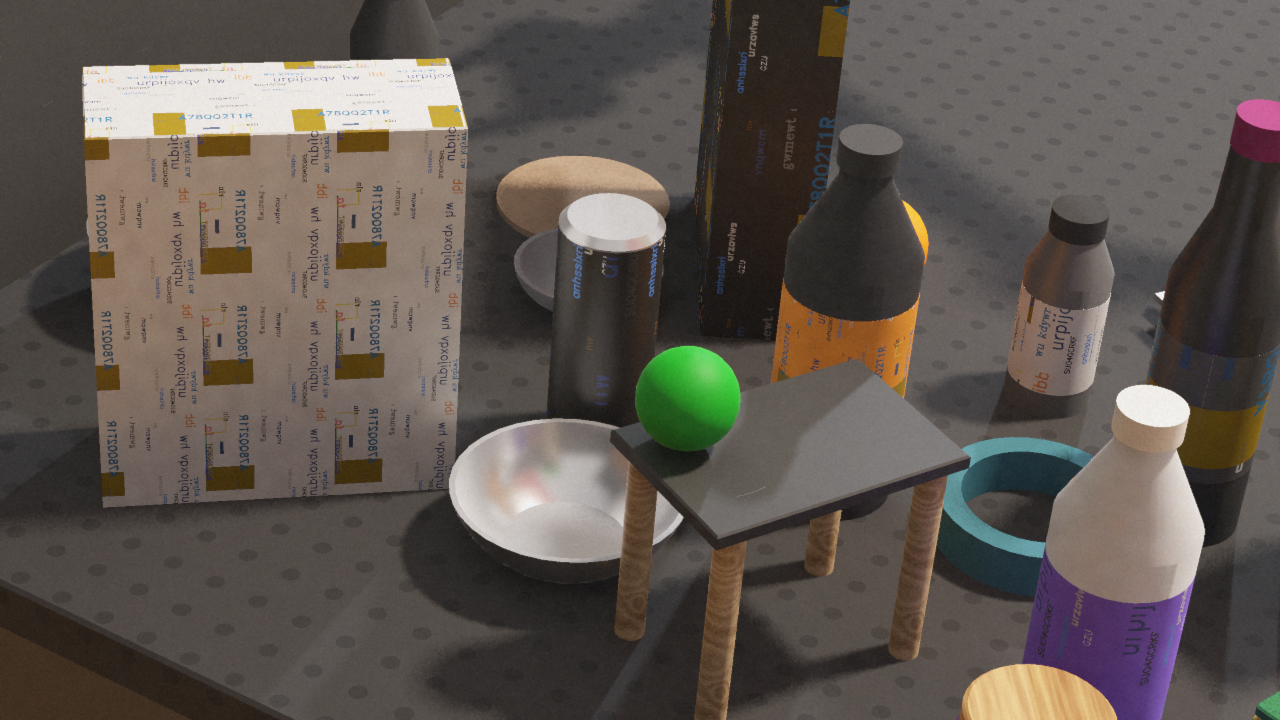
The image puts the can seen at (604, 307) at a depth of 130 cm.
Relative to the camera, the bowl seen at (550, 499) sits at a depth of 132 cm.
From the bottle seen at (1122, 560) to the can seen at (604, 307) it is 32 cm.
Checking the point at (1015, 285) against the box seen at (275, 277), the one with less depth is the box seen at (275, 277).
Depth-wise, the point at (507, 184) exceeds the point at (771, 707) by 37 cm.
